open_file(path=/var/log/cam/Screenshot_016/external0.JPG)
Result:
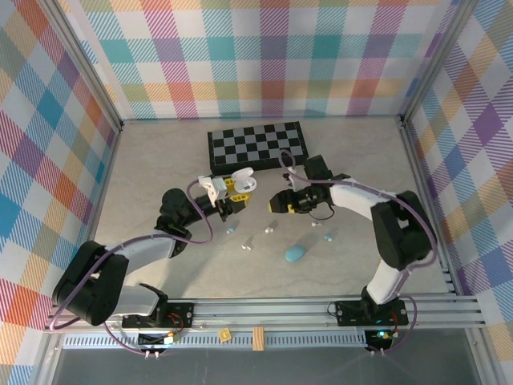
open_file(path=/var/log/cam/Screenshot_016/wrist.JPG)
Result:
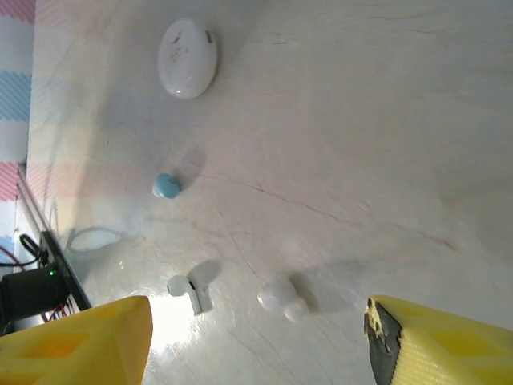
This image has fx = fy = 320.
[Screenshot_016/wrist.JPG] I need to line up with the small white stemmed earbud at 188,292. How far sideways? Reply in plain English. For the small white stemmed earbud at 188,292: 49 millimetres to the left.
